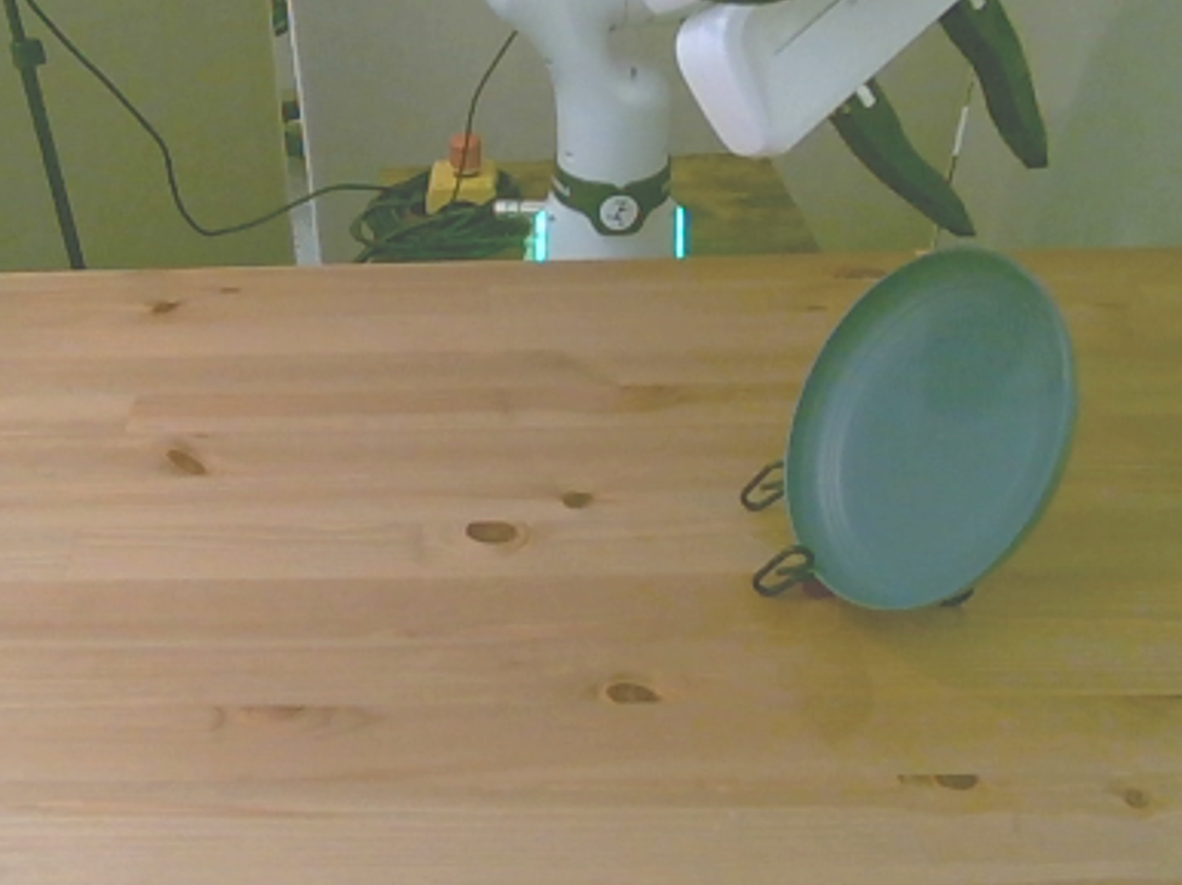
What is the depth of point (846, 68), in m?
0.558
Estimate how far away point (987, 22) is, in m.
0.582
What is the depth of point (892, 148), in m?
0.576
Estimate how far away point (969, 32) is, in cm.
58.0
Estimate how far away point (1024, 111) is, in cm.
59.2
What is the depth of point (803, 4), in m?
0.553
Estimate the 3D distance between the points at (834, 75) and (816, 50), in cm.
1.5
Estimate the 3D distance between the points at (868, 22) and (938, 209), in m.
0.101
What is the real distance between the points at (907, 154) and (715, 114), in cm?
9.8
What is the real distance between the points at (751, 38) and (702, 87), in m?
0.030
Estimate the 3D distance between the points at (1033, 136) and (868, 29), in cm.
11.0
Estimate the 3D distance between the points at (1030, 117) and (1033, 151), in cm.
1.9
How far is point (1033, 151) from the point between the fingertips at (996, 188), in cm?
2.5
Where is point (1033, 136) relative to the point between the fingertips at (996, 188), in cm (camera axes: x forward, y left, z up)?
-1.0, -1.4, 2.4
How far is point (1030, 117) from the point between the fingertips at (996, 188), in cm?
3.7
